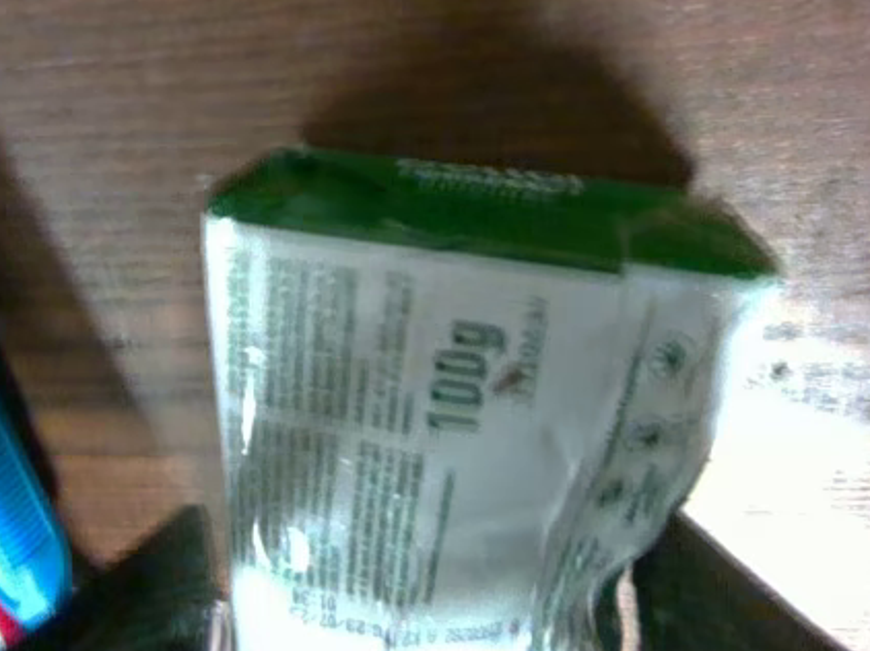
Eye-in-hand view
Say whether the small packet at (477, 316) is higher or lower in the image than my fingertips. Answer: higher
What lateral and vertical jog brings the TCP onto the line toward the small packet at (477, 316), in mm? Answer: right 7, up 45
